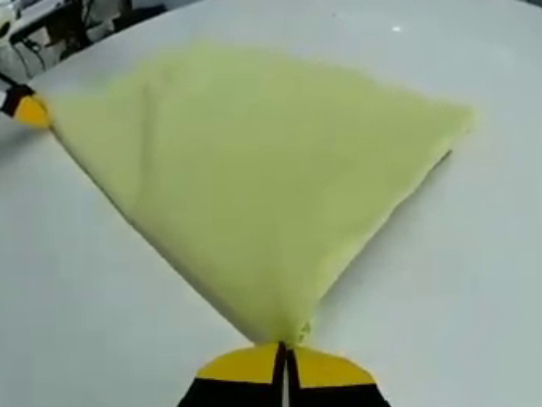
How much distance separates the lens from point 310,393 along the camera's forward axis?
0.08m

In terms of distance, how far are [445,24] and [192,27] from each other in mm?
422

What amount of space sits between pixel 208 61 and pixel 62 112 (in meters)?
0.18

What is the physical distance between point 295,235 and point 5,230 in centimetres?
22.6

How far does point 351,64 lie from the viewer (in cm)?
30.9

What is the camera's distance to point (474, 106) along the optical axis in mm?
233

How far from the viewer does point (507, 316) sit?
0.12 m

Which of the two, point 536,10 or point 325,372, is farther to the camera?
point 536,10

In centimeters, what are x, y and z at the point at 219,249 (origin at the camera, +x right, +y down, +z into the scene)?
(-2.5, 2.2, 16.2)

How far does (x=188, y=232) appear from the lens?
174 millimetres

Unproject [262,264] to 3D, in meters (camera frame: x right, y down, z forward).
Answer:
(-0.004, 0.028, 0.152)

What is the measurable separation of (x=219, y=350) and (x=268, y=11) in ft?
1.84

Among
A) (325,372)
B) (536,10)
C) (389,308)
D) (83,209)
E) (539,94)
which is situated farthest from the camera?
(536,10)

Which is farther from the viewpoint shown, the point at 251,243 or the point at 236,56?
the point at 236,56

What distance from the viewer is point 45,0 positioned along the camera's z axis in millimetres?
615

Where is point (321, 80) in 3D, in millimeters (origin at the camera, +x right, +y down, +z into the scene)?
(43, -106, 277)

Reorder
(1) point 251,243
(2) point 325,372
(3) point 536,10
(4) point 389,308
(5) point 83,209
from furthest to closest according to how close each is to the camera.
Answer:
(3) point 536,10, (5) point 83,209, (1) point 251,243, (4) point 389,308, (2) point 325,372

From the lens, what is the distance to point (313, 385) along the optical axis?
0.265 ft

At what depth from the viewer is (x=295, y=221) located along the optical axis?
0.17 m

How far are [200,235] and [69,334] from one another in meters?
0.09

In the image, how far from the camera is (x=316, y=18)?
1.503 ft

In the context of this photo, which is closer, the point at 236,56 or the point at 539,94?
the point at 539,94

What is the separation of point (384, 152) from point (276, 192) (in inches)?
2.83
